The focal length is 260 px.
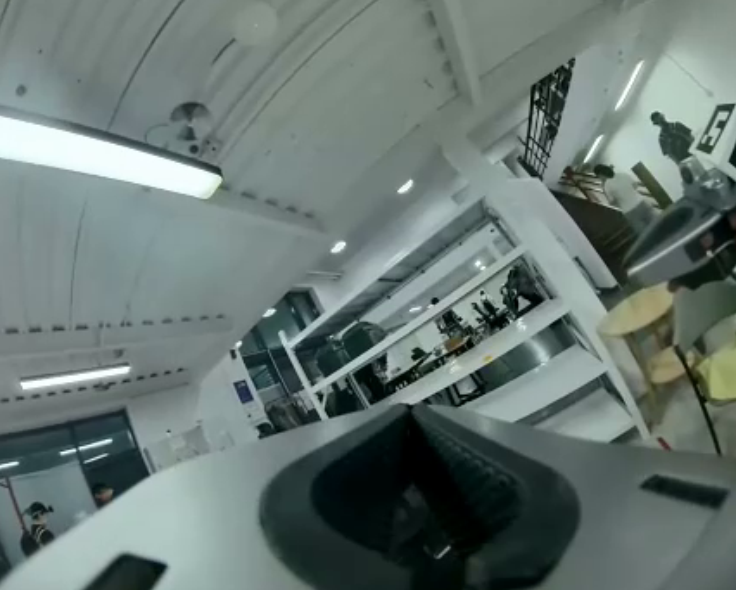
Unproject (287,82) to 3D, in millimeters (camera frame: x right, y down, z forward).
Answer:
(-504, -1229, 1242)

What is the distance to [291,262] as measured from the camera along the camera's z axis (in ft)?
9.408

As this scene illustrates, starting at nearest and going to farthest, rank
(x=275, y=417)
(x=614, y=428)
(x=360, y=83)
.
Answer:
(x=614, y=428), (x=360, y=83), (x=275, y=417)

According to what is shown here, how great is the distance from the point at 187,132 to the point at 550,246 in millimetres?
2172

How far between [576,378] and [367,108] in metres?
2.340

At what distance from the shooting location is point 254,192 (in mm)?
1902

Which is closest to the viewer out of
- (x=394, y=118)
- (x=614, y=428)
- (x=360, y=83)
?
(x=614, y=428)

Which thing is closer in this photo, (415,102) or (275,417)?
(415,102)

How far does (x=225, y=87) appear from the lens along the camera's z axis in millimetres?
1091

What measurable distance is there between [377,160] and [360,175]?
0.220 m

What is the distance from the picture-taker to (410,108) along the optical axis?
185.7 cm

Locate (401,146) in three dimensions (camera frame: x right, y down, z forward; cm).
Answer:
(29.3, -139.8, 221.1)

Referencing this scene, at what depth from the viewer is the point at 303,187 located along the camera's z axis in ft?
6.975

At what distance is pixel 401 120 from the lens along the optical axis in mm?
1933

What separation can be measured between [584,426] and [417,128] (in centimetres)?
277.9

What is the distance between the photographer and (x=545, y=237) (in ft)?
5.085

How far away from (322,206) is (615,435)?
9.599 ft

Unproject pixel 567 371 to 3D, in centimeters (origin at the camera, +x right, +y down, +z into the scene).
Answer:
(129.8, 52.5, 140.0)

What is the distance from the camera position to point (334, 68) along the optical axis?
128.9 centimetres

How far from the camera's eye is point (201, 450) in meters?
3.332

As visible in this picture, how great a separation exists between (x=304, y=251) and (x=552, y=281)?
234.1 cm

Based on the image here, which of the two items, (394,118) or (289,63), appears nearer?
(289,63)
